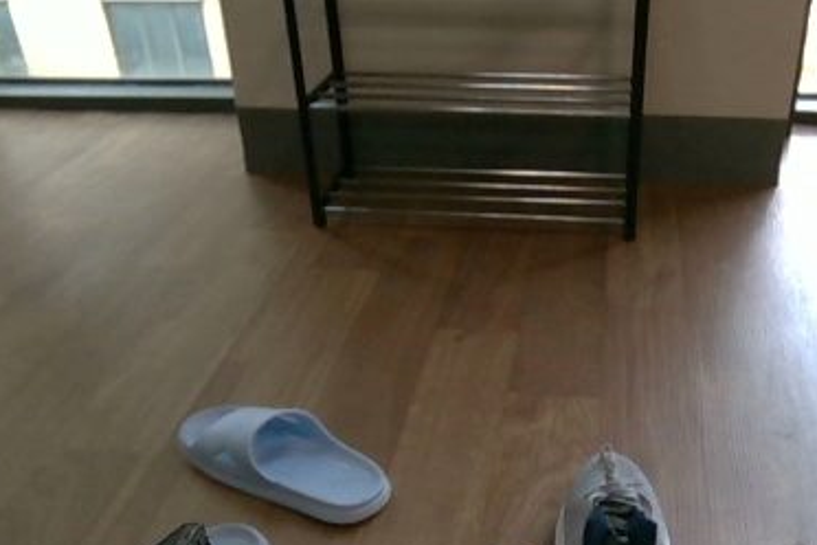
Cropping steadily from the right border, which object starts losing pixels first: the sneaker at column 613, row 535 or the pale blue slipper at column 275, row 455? the sneaker
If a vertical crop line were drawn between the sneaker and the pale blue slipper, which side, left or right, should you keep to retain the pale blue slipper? left
